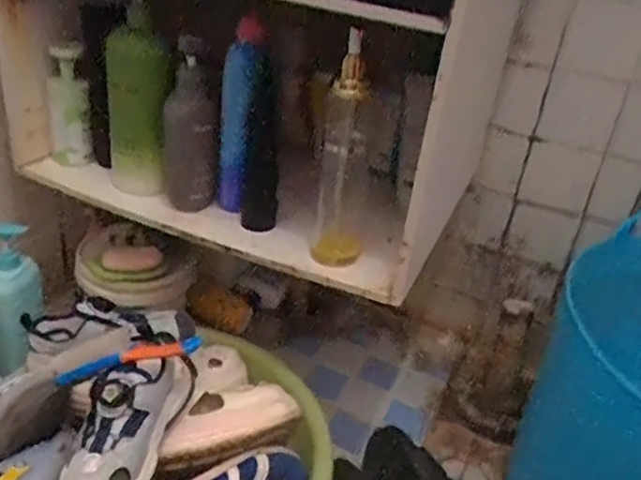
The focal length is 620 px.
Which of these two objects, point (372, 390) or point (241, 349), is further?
point (372, 390)

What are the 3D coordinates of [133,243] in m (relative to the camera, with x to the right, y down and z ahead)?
(-0.295, 0.005, 0.982)

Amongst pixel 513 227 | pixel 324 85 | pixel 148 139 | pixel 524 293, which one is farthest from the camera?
pixel 524 293

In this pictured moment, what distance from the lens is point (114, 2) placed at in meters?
0.75

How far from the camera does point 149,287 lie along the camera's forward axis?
96.3cm

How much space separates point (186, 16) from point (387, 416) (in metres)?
0.70

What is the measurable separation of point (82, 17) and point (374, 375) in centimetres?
73.2

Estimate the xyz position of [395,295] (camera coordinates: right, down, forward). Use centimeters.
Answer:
(8.4, 6.3, 70.2)

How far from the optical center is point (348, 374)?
110.1cm

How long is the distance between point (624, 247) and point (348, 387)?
524 millimetres

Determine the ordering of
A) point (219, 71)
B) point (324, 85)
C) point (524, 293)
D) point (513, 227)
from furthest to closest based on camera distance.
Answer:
point (524, 293)
point (513, 227)
point (219, 71)
point (324, 85)

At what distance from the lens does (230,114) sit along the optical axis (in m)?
0.76

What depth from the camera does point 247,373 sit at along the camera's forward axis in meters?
0.87

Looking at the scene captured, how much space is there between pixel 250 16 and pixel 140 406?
41.9 cm

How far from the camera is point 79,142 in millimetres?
873

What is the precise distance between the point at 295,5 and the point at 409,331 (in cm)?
72.5

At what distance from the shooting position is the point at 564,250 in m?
1.05

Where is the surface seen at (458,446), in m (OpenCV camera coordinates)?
(0.229, 0.342, 1.028)

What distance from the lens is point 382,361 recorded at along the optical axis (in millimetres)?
1124

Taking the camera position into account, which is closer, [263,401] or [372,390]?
[263,401]

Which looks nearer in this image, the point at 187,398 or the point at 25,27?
the point at 187,398

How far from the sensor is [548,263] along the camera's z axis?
1.08 metres

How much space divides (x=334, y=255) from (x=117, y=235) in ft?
1.34
